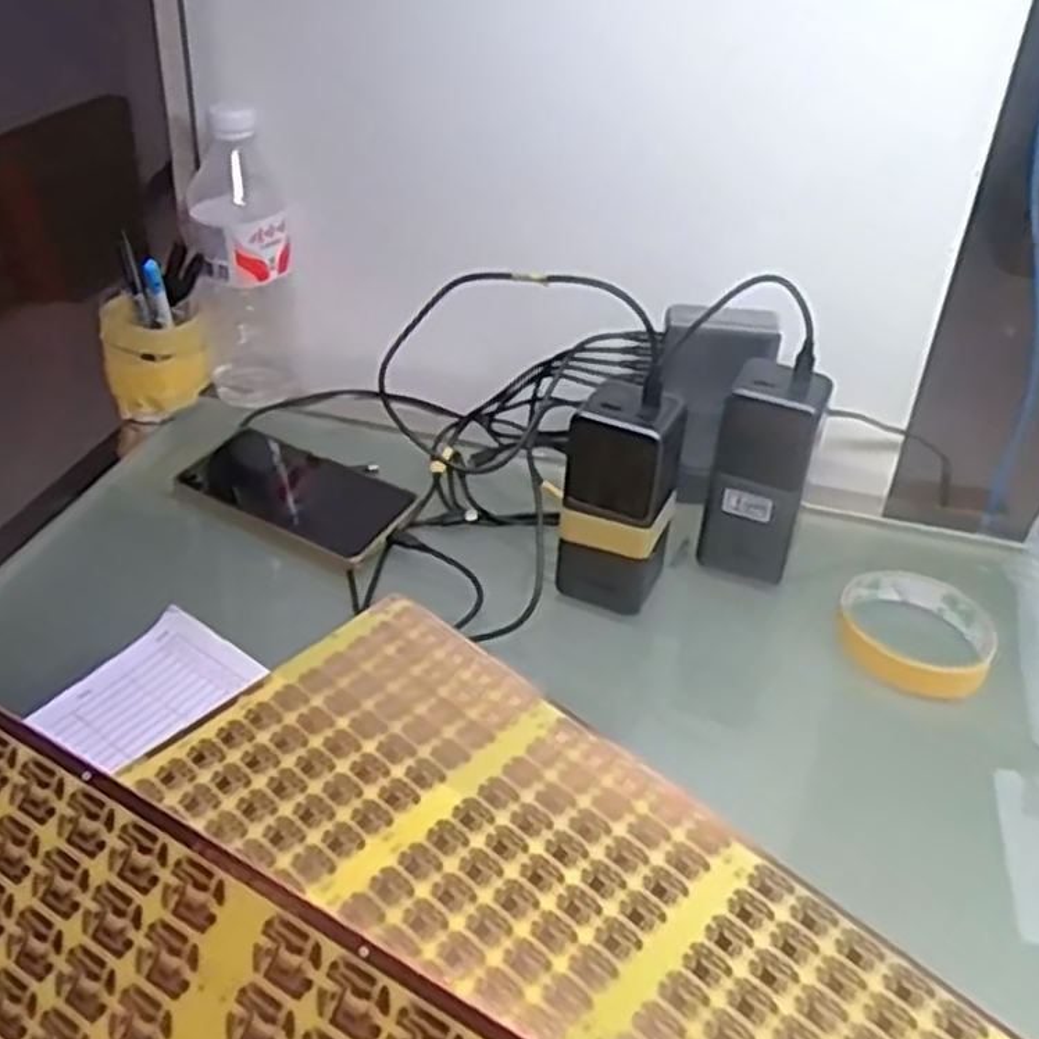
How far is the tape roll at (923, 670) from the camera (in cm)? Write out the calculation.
Opposite edges: (838, 635), (997, 635)
Real size ≈ 9.2 cm
Size in the image = 997 - 838 = 159 px
Focal length ≈ 1010 px
Depth = focal length · real size / size in the image = 1010 · 9.2 / 159 = 58.4 cm
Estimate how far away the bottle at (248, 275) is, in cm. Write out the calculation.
Opposite edges: (223, 105), (260, 406)
Real size ≈ 22.4 cm
Size in the image = √((260 - 223)² + (406 - 105)²) = 303 px
Depth = focal length · real size / size in the image = 1010 · 22.4 / 303 = 74.7 cm
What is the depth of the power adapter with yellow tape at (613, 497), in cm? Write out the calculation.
Opposite edges: (634, 383), (601, 609)
Real size ≈ 13.0 cm
Size in the image = √((634 - 601)² + (609 - 383)²) = 228 px
Depth = focal length · real size / size in the image = 1010 · 13.0 / 228 = 57.6 cm
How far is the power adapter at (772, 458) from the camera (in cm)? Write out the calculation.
Opposite edges: (786, 365), (730, 575)
Real size ≈ 13.1 cm
Size in the image = √((786 - 730)² + (575 - 365)²) = 217 px
Depth = focal length · real size / size in the image = 1010 · 13.1 / 217 = 61.0 cm
